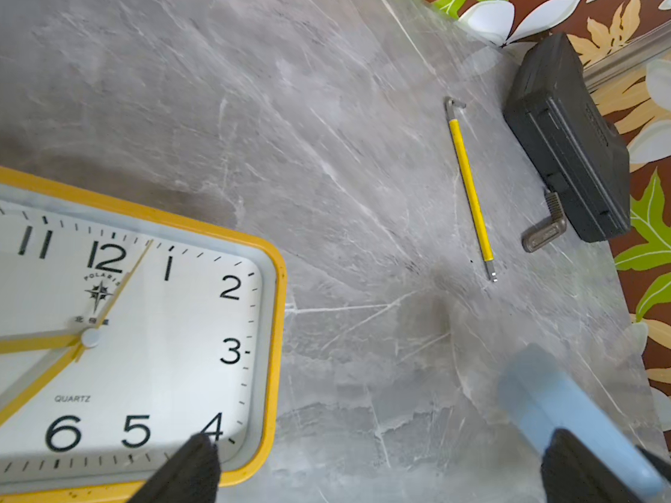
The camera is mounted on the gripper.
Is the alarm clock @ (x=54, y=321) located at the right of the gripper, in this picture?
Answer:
no
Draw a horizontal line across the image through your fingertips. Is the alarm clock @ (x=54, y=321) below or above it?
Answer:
above
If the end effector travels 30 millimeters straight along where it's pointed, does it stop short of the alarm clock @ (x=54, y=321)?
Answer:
yes
